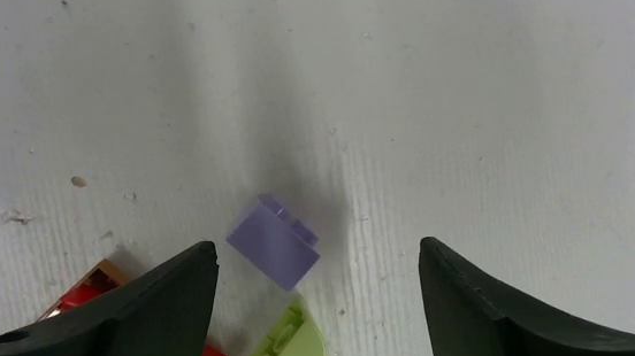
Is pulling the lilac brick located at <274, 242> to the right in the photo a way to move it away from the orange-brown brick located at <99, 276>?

yes

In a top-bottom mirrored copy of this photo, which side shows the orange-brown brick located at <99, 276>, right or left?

left

